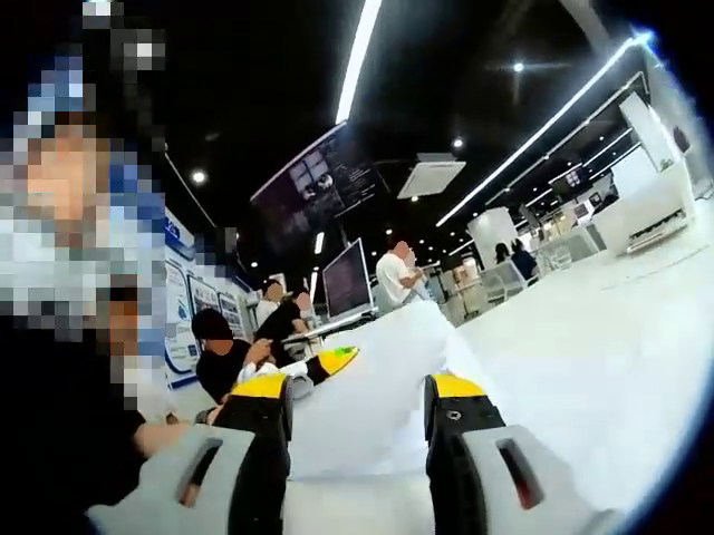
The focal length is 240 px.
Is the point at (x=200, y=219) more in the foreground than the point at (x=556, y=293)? No.
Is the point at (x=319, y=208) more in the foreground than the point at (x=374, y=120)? Yes.
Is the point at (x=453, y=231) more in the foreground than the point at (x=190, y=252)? No.
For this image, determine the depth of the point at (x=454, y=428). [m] 0.06
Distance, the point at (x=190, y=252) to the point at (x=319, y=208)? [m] 2.61
